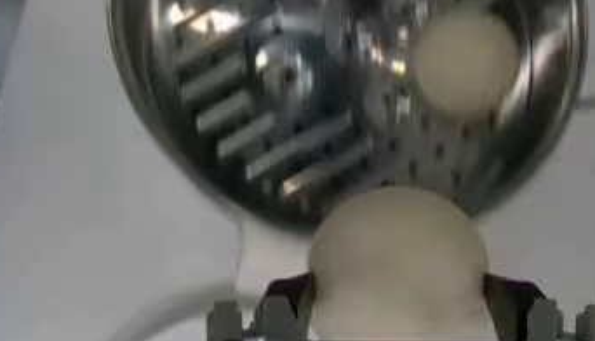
How much farther away does the spot at pixel column 120, row 333 sit than the spot at pixel column 491, row 180? Roughly is fine.
17 cm
What is the distance between the spot at pixel column 385, row 317 and the spot at pixel column 56, row 214, measured point to point? Roughly is fine.
38 cm
Looking at this photo, would you say the spot at pixel column 56, row 214 is nearer to the camera than the spot at pixel column 235, row 28?
No
Depth ordering question: the spot at pixel column 588, row 327 in front of the spot at pixel column 385, row 317 relative to the camera?
Yes
If I'm looking through this camera, how far away is the spot at pixel column 373, row 180? Roughly is fine.
39 cm
